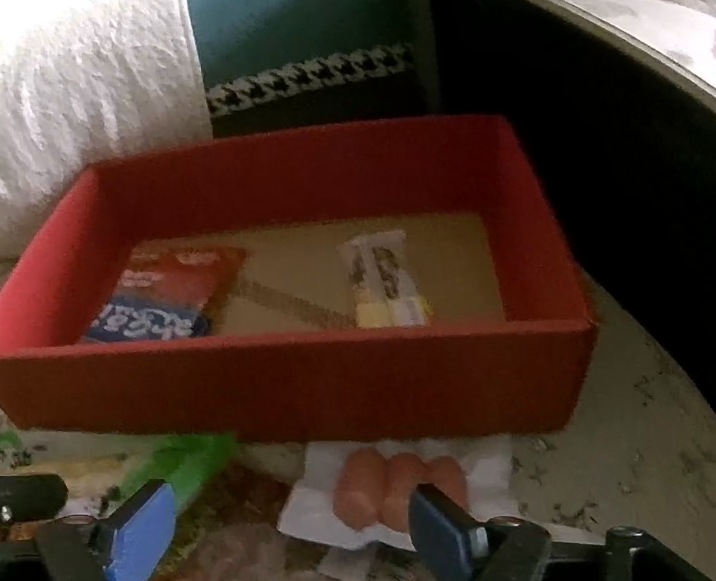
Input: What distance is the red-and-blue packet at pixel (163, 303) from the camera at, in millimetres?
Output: 317 mm, roughly.
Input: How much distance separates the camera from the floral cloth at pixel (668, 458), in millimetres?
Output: Estimated at 231 mm.
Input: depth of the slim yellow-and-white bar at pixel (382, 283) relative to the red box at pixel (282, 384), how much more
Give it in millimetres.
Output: Estimated 96 mm.
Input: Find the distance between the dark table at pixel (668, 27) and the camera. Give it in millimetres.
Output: About 194 mm from the camera.
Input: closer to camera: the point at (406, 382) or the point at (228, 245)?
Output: Looks like the point at (406, 382).
